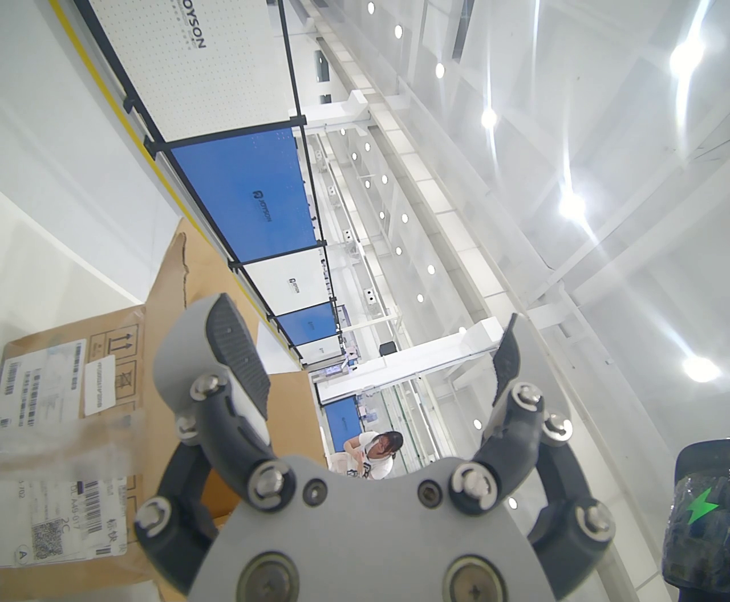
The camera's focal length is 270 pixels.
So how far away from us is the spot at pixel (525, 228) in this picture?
4.97 m
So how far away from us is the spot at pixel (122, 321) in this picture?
0.26 m
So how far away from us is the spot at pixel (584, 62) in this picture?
3.35 m
